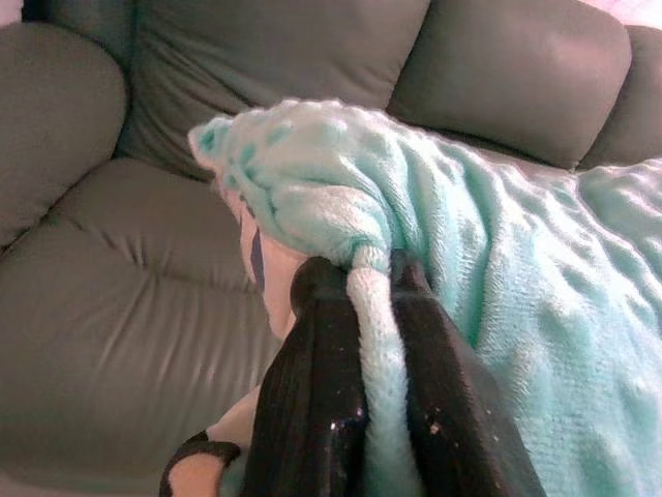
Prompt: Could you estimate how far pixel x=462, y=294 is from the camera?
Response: 10.0 cm or so.

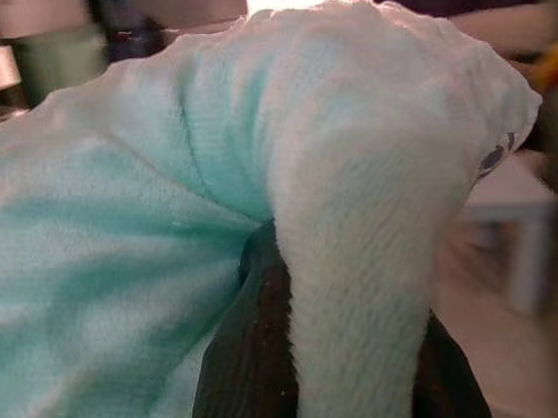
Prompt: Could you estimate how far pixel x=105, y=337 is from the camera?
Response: 8.0 cm or so.

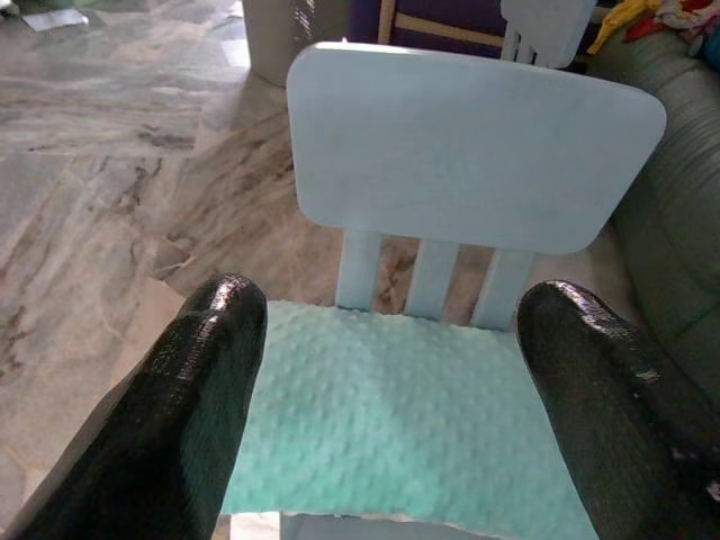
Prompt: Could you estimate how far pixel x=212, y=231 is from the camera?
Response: 110.9 cm or so.

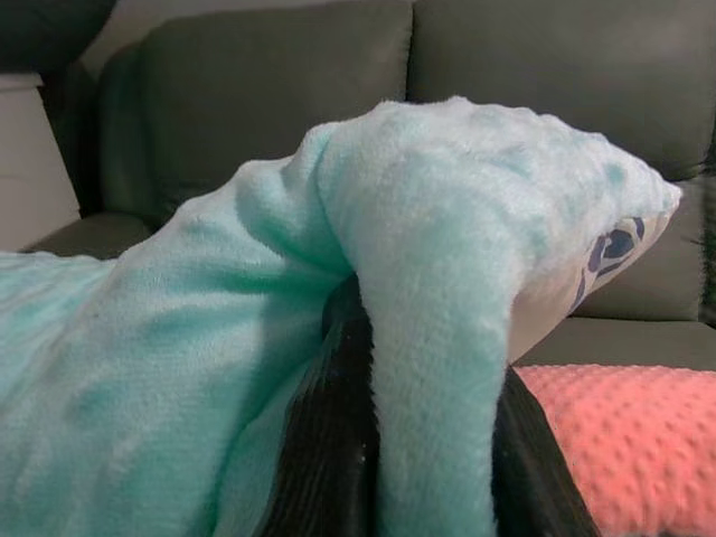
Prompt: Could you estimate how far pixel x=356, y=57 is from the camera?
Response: 83.2 cm or so.

